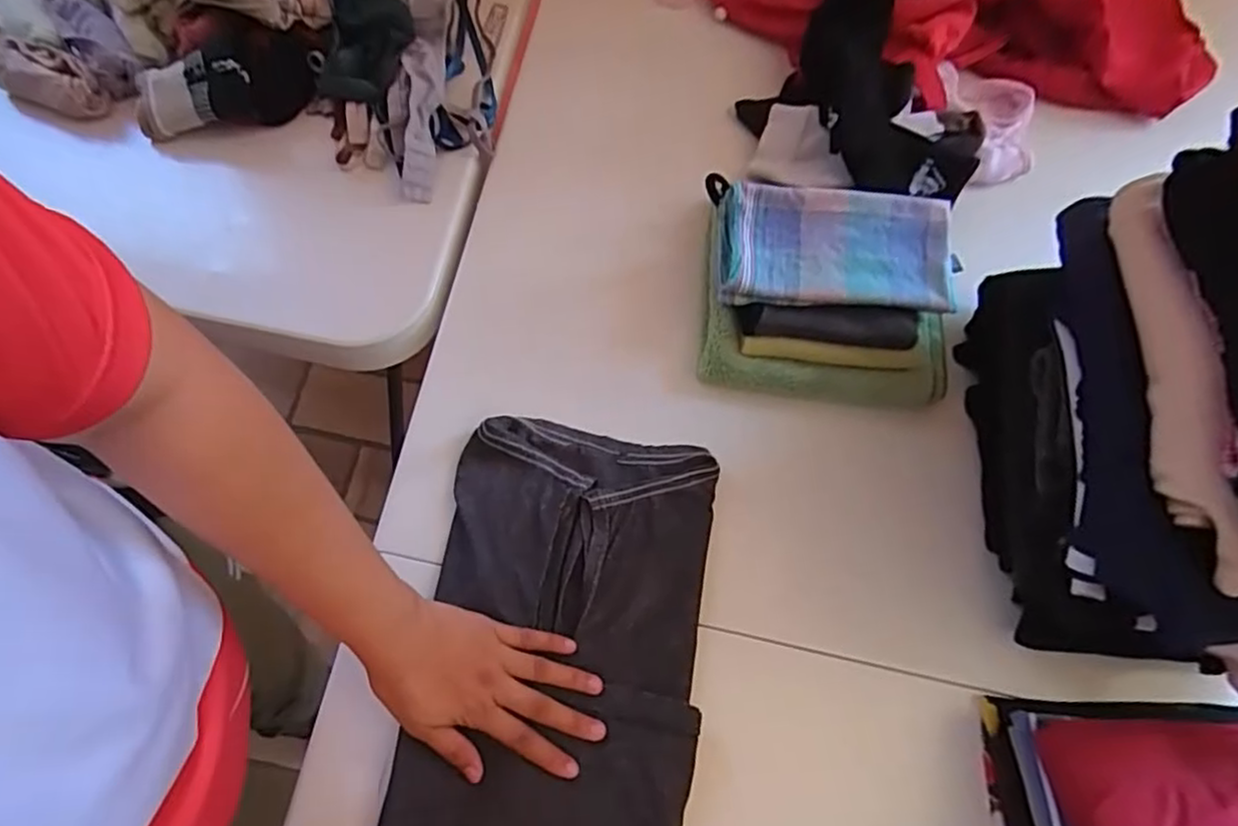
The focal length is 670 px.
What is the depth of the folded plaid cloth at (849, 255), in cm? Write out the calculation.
Edge pixels: (716, 242), (952, 250)
Real span: about 19.2 cm
Apparent span = sqrt((952 - 716)^2 + (250 - 242)^2) = 236 px
Depth = focal length * real span / apparent span = 670 * 19.2 / 236 = 54.5 cm
